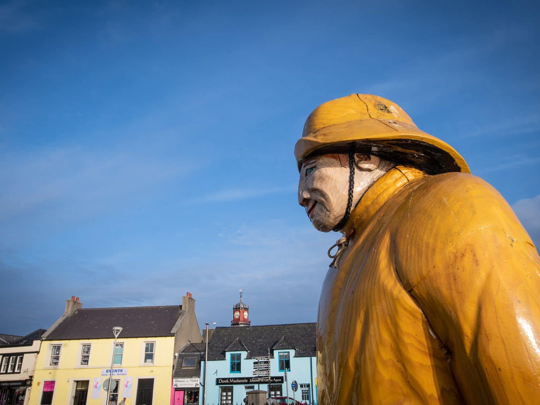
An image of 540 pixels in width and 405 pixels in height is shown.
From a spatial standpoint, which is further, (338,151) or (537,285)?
(338,151)

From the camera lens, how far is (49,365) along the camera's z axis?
1240 inches

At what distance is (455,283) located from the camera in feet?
3.90

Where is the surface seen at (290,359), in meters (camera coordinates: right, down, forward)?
(1.67, 12.95, 32.34)

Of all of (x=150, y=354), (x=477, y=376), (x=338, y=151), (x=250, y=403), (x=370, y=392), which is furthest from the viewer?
(x=150, y=354)

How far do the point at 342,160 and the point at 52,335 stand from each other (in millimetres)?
37586

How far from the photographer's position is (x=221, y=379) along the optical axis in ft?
106

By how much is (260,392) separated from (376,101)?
17.0 metres

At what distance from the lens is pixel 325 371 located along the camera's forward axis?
1.73 meters

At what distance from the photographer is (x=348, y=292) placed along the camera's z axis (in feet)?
5.15

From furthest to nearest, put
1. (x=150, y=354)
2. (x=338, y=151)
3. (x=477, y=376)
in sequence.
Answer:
(x=150, y=354), (x=338, y=151), (x=477, y=376)

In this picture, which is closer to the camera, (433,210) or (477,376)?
(477,376)

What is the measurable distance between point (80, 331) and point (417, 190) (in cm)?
3721

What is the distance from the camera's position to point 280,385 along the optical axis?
104ft

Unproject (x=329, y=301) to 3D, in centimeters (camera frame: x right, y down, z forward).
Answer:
(28, 46, 182)

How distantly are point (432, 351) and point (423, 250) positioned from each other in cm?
32

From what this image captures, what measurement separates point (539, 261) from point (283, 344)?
34.0 meters

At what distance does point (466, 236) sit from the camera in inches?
49.1

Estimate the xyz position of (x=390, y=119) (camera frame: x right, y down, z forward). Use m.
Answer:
(0.61, -0.42, 1.98)

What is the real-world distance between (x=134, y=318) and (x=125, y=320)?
81cm

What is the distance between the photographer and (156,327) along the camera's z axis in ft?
108

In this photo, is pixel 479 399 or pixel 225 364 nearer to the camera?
pixel 479 399

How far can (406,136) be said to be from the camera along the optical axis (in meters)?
1.77
